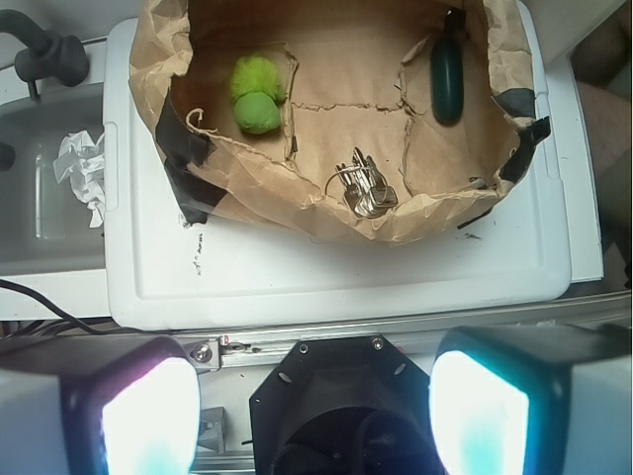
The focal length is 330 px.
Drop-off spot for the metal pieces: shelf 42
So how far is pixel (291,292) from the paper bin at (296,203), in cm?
12.9 centimetres
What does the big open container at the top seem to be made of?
It looks like it's made of brown paper.
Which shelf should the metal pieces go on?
They should go on shelf 42.
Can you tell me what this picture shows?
A gripper's view of an open brown paper bag on a white surface beside a sink, with a fuzzy green item, a dark green bottle-shaped object and some metal pieces inside.
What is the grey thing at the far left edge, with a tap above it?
A sink basin.
